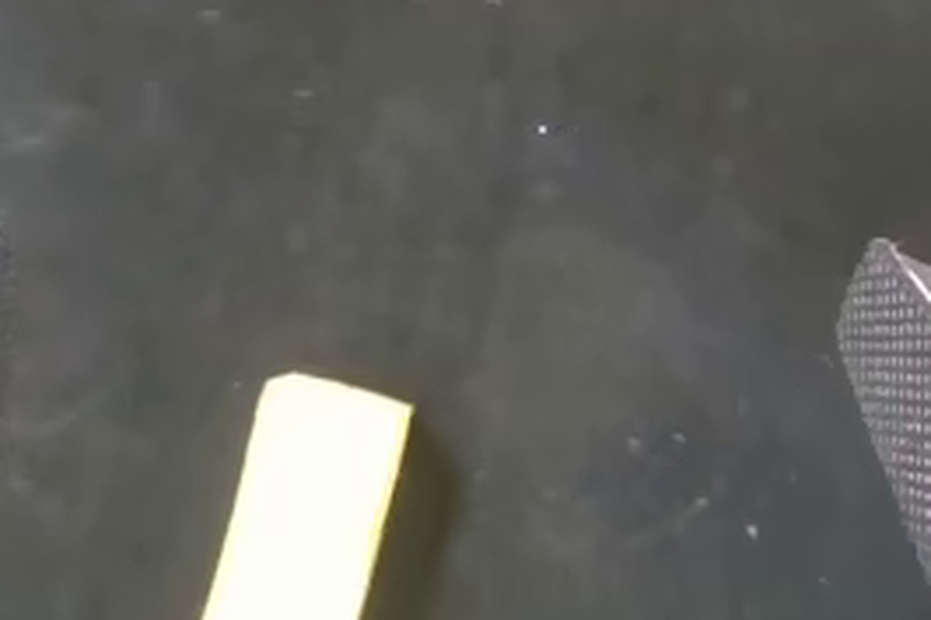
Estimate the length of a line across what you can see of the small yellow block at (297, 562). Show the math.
Physical span ≈ 2.7 cm
Edges: (225, 543), (367, 581)
Span in pixels = √((367 - 225)² + (581 - 543)²) = 147 px
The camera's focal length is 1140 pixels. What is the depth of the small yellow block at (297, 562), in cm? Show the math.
Distance = focal length × physical span / span in pixels = 1140 × 2.7 / 147 = 20.9 cm
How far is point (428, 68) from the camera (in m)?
0.24
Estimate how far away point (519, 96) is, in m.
0.23
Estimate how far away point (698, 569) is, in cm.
23.2
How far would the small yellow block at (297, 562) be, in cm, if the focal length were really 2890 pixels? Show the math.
Distance = focal length × physical span / span in pixels = 2890 × 2.7 / 147 = 53.1 cm
